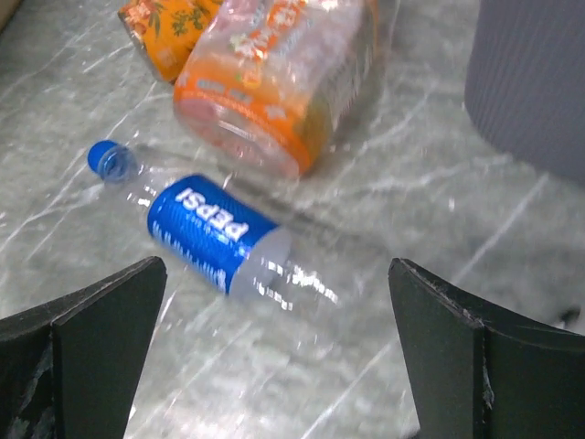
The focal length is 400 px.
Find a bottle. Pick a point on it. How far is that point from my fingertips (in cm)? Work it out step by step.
Where the fingertips would meet: pixel (276, 267), depth ≈ 14.9 cm
Bottle: pixel (257, 261), depth ≈ 23.3 cm
Forward = object depth − fingertip depth = 23.3 − 14.9 = 8.4 cm
Right of the fingertips ≈ -1.5 cm
Down from the fingertips ≈ 0.7 cm
Straight-line distance = √(forward² + right² + down²) = √(8.4² + (-1.5)² + 0.7²) = 8.6 cm
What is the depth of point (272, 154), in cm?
24.9
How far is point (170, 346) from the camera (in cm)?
28.3
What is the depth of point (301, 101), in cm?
23.9
